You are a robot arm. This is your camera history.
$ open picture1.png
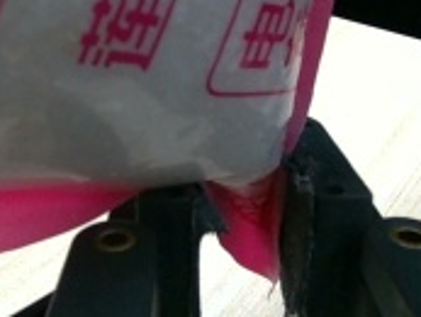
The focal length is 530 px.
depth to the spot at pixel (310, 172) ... 8.3 centimetres
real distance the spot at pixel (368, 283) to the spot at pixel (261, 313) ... 9.4 centimetres
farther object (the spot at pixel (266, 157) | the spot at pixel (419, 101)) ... the spot at pixel (419, 101)
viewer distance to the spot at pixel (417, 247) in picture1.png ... 7.1 centimetres
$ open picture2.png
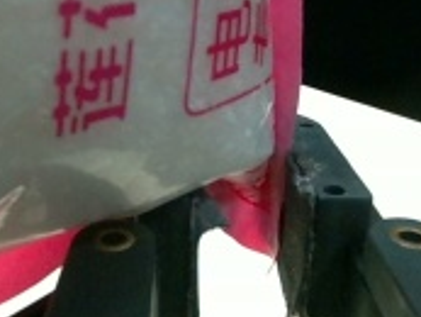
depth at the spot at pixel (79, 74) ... 5.8 centimetres
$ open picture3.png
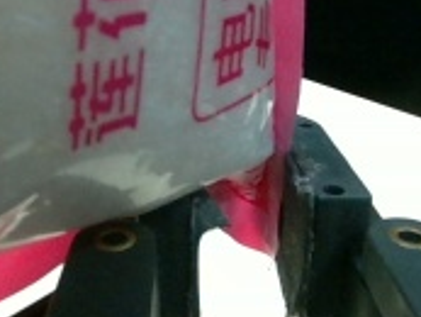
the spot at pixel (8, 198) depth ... 6.2 centimetres
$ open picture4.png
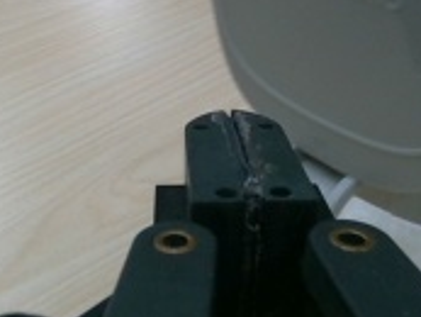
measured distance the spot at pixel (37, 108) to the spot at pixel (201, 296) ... 28.5 centimetres
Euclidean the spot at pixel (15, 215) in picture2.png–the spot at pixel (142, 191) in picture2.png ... 1.8 centimetres
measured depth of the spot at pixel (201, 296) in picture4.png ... 6.2 centimetres
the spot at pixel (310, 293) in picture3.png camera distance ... 8.3 centimetres
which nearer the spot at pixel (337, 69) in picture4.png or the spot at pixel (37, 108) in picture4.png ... the spot at pixel (337, 69) in picture4.png
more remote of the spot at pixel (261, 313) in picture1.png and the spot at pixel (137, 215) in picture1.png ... the spot at pixel (261, 313) in picture1.png
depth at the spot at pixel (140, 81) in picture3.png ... 6.5 centimetres
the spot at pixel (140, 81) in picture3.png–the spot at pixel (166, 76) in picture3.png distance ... 0.4 centimetres
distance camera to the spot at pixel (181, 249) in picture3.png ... 8.3 centimetres
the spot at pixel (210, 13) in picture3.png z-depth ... 6.7 centimetres
